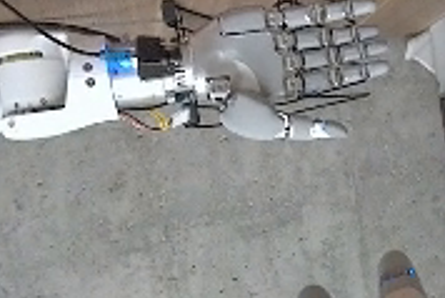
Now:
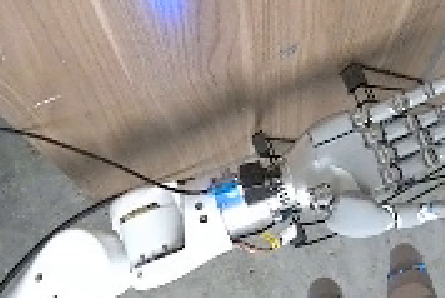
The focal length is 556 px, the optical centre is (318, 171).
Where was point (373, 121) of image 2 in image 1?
[287, 25]
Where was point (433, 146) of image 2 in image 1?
[341, 65]
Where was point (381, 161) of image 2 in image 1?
[286, 68]
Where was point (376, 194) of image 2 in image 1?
[274, 98]
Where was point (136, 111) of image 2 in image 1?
out of view
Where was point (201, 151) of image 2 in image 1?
[102, 2]
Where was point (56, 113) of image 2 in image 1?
out of view
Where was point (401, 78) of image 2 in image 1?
out of view
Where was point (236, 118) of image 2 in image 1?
out of view
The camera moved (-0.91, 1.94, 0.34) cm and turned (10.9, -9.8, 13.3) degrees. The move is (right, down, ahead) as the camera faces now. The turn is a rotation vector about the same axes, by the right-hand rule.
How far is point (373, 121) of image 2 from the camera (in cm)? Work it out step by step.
In image 1: (287, 25)
Lens distortion: small, but non-square pixels can throw off triangulation
Estimated depth ≈ 56.0 cm
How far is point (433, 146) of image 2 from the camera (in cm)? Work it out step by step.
In image 1: (341, 65)
Lens distortion: small, but non-square pixels can throw off triangulation
Estimated depth ≈ 58.4 cm
